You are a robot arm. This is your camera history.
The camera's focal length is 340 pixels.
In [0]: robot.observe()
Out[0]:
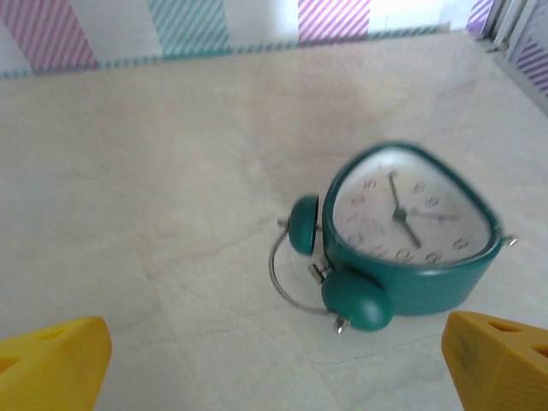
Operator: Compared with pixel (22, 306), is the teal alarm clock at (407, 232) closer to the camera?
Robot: Yes
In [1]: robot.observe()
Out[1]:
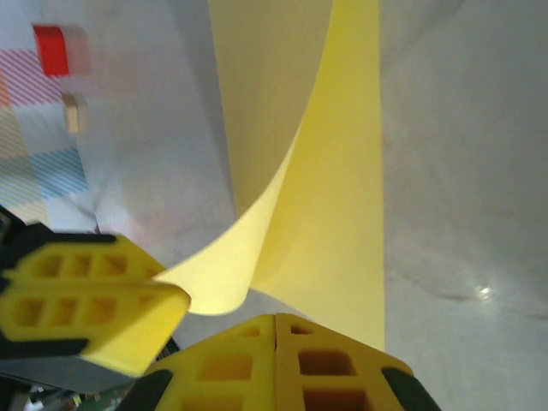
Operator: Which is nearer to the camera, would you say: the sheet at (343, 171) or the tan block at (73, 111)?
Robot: The sheet
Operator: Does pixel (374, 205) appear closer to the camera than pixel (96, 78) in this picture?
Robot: Yes
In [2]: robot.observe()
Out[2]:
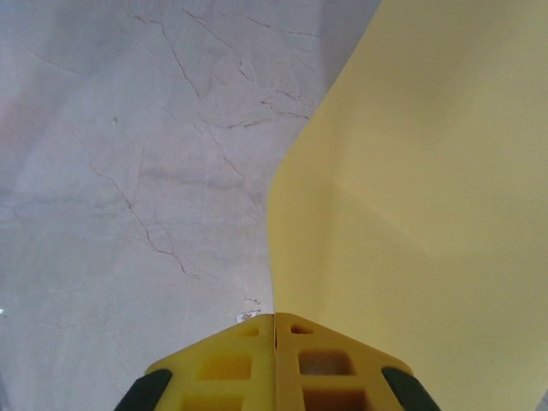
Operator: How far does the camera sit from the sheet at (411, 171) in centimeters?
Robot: 10.9 centimetres
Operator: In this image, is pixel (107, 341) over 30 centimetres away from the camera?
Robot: No
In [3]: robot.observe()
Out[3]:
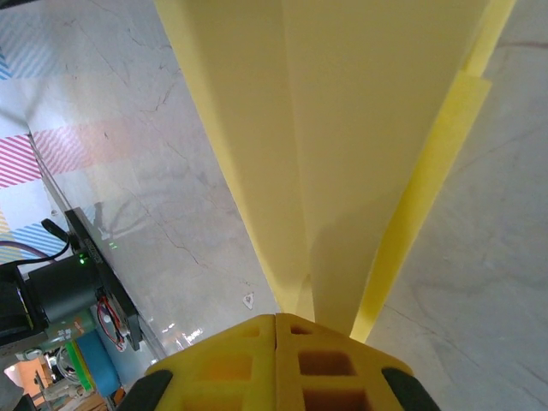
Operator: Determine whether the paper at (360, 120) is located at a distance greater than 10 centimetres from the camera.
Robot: No
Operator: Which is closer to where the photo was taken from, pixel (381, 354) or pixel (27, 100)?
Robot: Pixel (381, 354)
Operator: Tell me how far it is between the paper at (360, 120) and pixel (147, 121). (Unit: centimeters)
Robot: 10.6 centimetres
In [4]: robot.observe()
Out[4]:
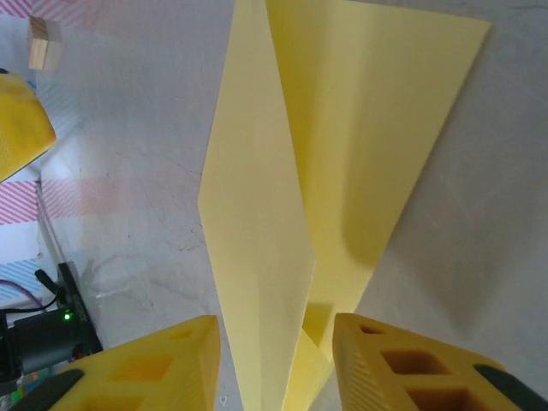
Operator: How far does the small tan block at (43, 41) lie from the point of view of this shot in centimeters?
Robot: 38.1 centimetres
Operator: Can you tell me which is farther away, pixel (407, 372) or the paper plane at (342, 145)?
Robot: The paper plane at (342, 145)
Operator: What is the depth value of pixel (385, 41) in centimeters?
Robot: 8.6 centimetres
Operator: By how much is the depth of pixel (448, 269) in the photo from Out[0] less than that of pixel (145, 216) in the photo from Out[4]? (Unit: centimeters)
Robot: 7.4 centimetres
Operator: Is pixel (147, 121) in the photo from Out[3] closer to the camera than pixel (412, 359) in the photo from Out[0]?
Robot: Yes
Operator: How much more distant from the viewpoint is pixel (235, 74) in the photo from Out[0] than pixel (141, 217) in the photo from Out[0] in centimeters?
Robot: 12.2 centimetres
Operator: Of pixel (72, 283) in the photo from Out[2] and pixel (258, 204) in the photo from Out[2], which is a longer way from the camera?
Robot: Pixel (72, 283) in the photo from Out[2]
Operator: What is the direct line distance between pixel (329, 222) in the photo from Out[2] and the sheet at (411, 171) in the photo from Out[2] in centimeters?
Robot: 3.2 centimetres
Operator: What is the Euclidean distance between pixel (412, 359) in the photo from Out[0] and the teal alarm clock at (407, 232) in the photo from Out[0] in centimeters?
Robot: 6.7 centimetres
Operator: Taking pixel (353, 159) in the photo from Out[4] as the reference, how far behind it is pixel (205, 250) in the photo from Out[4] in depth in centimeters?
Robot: 7.1 centimetres
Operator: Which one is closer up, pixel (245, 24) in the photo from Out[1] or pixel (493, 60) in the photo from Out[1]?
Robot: Pixel (493, 60) in the photo from Out[1]
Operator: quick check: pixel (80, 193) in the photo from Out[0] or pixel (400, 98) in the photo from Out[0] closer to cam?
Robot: Pixel (80, 193) in the photo from Out[0]
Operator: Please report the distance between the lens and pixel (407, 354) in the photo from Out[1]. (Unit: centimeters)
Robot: 12.6 centimetres
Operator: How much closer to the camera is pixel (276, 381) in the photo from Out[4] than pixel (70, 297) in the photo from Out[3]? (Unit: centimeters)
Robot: 21.0 centimetres
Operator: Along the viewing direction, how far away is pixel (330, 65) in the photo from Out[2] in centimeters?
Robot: 13.0 centimetres
